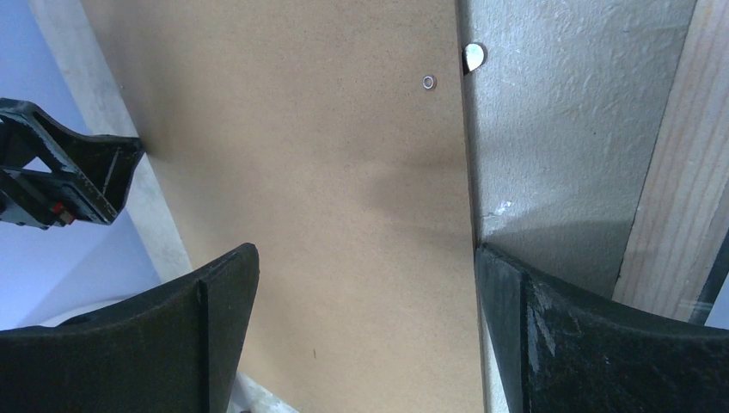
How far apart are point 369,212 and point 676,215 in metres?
0.11

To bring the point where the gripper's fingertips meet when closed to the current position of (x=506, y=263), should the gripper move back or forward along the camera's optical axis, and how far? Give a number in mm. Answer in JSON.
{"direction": "back", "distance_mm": 31}

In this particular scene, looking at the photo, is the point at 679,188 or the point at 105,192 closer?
the point at 679,188

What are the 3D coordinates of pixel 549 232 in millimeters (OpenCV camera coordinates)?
(61, 7, 128)

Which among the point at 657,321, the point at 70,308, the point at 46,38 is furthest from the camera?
the point at 70,308

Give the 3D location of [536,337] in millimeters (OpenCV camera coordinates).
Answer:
(43, 32, 97)

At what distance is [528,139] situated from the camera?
4.70 inches

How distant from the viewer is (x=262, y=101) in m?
0.19

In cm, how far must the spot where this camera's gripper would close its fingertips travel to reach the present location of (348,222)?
4.4

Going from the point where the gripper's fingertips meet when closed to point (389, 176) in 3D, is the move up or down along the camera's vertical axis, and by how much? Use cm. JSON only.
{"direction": "up", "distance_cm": 3.1}

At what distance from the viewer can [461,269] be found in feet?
0.52

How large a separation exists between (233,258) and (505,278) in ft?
0.29

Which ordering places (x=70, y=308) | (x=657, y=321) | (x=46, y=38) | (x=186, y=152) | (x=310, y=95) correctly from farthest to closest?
(x=70, y=308), (x=46, y=38), (x=186, y=152), (x=310, y=95), (x=657, y=321)

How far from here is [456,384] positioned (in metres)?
0.19

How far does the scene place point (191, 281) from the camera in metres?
0.10

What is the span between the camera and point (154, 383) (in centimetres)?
7.8

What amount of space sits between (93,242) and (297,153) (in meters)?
0.43

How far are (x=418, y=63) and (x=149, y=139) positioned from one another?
0.906ft

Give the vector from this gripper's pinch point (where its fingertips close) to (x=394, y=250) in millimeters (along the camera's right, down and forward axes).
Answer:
(12, 3, 29)

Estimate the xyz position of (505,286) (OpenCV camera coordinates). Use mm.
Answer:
(43, 24, 119)

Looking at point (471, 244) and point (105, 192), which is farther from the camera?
point (105, 192)

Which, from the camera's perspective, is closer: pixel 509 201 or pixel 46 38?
pixel 509 201

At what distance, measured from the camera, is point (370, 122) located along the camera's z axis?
154mm

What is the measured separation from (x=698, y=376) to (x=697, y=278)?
0.07 metres

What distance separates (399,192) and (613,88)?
85 mm

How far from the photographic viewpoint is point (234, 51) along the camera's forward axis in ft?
0.62

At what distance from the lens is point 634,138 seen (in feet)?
0.33
